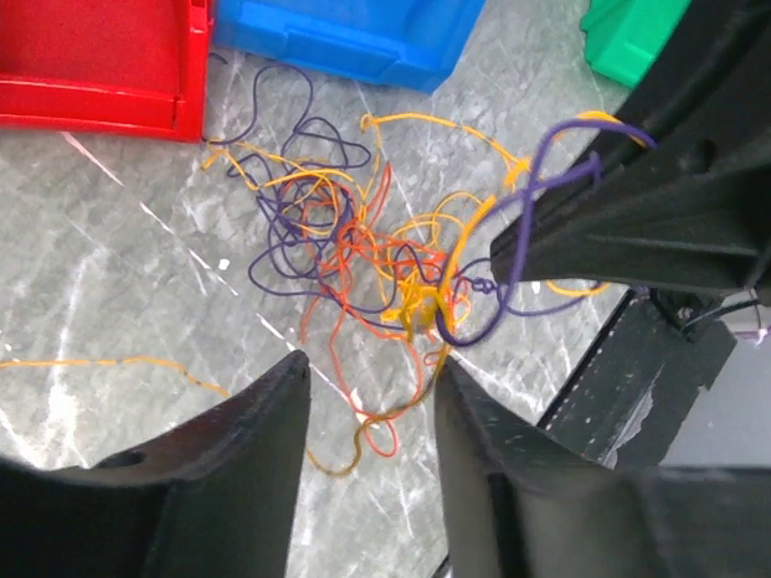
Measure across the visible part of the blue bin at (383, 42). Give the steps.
True size ≈ 15.0 cm
Opposite edges: (227, 46), (463, 46)
Apparent size = 463 − 227 = 236 px
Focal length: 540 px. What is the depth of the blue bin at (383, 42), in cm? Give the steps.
Depth = focal length × true size / apparent size = 540 × 15.0 / 236 = 34.3 cm
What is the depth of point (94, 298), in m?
0.31
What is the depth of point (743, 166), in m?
0.12
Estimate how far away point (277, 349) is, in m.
0.35
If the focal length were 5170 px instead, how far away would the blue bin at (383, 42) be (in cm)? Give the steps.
Depth = focal length × true size / apparent size = 5170 × 15.0 / 236 = 328.6 cm
